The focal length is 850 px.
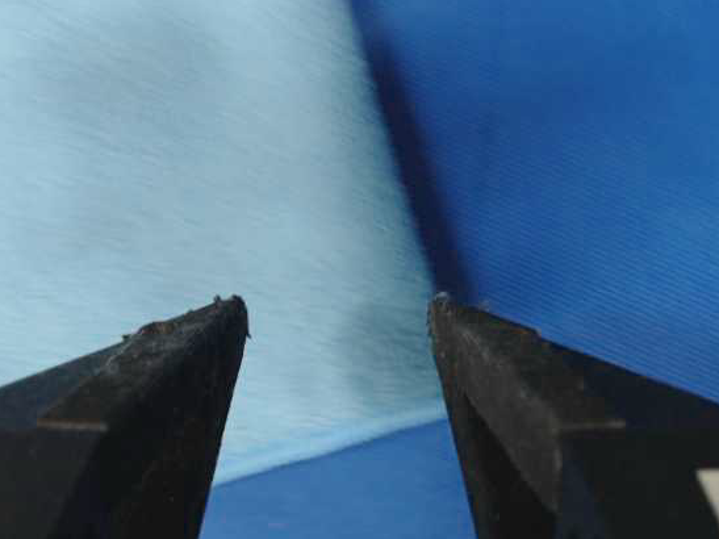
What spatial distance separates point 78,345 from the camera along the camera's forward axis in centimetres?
21.1

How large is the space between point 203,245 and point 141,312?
0.023 meters

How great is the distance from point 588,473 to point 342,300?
13.6 centimetres

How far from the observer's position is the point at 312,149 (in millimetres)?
205

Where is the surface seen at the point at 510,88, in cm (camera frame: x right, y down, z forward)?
(3.7, -4.4, 20.9)

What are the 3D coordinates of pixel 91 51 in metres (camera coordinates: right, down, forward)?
(-0.066, -0.054, 0.211)

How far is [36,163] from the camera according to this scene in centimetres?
21.1

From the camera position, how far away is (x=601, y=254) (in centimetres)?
20.6

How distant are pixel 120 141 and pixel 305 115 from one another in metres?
0.047

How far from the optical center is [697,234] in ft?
0.672

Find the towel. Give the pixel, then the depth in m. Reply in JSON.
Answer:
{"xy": [157, 153], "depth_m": 0.209}

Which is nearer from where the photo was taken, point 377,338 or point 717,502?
point 717,502

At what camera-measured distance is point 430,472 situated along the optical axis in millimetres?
206

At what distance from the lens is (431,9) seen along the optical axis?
0.211 meters

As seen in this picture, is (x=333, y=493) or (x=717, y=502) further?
(x=333, y=493)

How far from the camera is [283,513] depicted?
0.210 meters

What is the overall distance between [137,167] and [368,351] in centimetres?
7.3
